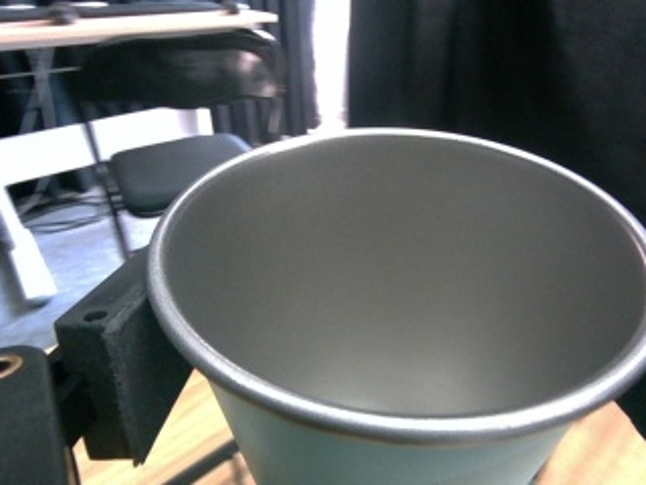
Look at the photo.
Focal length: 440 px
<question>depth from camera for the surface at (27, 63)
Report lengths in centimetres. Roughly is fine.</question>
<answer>Roughly 159 cm.</answer>
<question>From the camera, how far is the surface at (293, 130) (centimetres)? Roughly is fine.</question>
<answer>Roughly 242 cm.</answer>
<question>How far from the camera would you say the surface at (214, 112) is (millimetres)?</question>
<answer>Roughly 2132 mm.</answer>
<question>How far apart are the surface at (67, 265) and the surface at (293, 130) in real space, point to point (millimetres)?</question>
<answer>Roughly 1326 mm.</answer>
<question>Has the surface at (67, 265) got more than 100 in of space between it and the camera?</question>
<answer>No.</answer>
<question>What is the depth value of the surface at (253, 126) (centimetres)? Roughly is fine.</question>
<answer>Roughly 229 cm.</answer>
